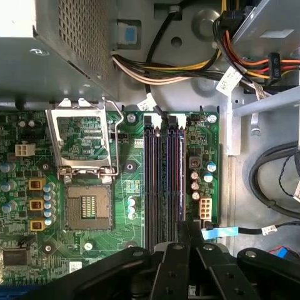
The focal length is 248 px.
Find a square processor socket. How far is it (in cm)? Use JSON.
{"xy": [86, 209], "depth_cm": 22.2}
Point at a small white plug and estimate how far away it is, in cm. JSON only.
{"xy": [206, 209], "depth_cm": 21.9}
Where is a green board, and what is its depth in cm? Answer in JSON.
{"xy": [8, 188], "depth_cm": 20.8}
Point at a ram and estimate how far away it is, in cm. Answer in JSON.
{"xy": [180, 169], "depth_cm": 21.3}
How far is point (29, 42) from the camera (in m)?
0.080
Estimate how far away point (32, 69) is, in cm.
11.4
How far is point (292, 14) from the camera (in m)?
0.137
